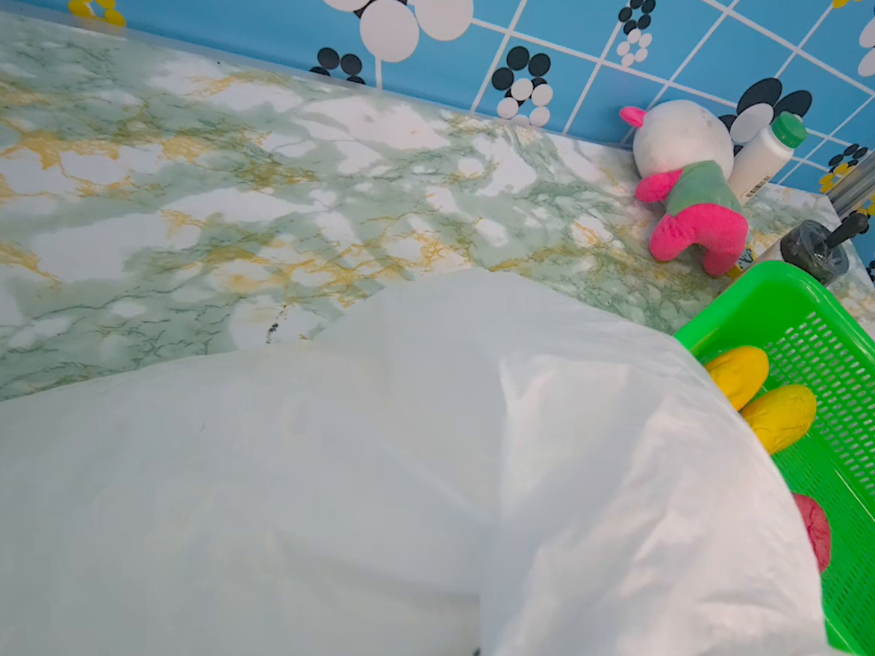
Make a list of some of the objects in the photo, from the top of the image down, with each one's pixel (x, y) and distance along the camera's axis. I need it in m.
- stuffed toy: [684, 154], 0.538 m
- white bottle: [761, 158], 0.591 m

